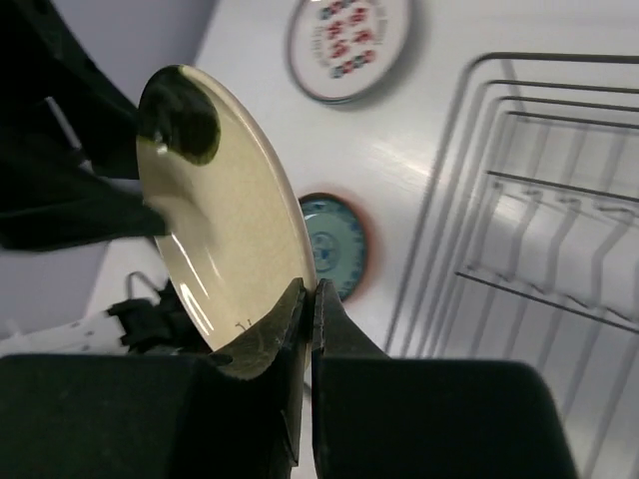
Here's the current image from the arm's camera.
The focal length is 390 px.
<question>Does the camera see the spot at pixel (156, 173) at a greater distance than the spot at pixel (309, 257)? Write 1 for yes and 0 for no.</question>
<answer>1</answer>
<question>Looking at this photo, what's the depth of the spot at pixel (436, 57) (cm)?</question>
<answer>About 44.0 cm from the camera.</answer>
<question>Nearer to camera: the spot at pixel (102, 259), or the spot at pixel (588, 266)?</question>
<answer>The spot at pixel (588, 266) is nearer the lens.</answer>
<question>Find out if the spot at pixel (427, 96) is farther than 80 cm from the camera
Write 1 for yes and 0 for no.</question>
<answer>0</answer>
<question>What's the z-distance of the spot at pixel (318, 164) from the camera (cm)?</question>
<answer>52.5 cm from the camera.</answer>
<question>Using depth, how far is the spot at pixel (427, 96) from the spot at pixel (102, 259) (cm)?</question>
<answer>Close to 70.4 cm.</answer>
